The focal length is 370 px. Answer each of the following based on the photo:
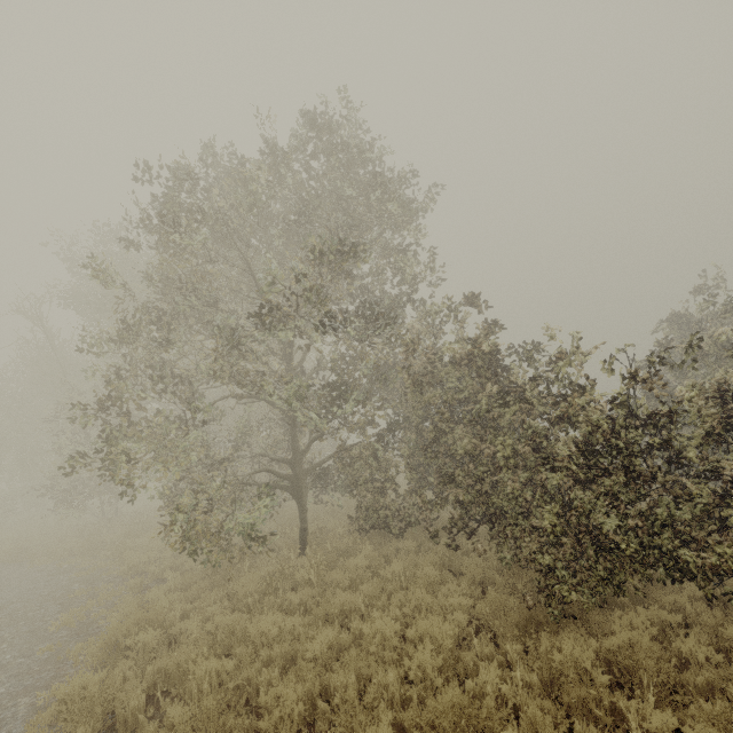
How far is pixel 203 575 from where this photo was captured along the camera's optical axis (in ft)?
32.3

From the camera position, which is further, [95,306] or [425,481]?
[95,306]

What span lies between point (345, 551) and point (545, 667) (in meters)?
6.90

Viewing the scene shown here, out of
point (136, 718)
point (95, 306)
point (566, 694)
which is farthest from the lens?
point (95, 306)

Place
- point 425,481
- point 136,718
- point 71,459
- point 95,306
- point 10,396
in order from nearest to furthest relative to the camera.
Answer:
1. point 136,718
2. point 71,459
3. point 425,481
4. point 95,306
5. point 10,396

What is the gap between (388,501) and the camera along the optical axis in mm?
10789

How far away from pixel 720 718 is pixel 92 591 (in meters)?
13.6

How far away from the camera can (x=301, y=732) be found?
455 centimetres

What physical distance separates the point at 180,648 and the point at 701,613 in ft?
27.2

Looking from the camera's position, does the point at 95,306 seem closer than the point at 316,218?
No

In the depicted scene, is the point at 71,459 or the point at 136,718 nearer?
the point at 136,718

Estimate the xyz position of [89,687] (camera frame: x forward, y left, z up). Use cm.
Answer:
(496, 374, -435)

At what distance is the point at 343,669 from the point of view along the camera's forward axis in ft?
17.9

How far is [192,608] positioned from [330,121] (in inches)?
463

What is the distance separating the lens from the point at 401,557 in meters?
9.32

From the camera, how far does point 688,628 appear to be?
18.6 feet

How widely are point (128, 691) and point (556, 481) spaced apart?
685 centimetres

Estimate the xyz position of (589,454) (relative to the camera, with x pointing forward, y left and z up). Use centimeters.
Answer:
(564, -343, -135)

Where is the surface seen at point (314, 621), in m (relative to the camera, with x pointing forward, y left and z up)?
(6.76, 0.96, -4.70)

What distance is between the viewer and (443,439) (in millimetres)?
9125

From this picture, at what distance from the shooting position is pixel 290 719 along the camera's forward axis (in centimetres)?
430

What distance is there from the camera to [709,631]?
4977 mm

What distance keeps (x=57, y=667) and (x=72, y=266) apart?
19138 mm
